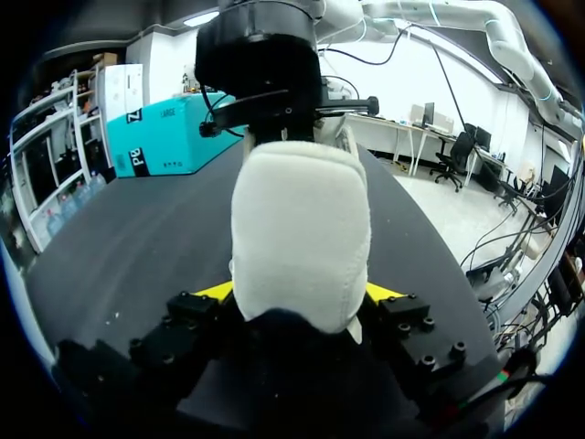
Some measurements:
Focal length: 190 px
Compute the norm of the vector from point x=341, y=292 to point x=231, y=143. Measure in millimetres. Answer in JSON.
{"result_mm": 542}
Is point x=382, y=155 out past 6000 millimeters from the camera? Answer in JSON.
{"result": false}
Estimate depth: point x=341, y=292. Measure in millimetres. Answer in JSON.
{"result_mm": 62}
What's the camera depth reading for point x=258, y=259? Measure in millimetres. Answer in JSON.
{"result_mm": 63}
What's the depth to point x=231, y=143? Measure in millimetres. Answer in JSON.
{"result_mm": 506}
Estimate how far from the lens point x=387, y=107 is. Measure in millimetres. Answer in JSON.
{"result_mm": 2534}
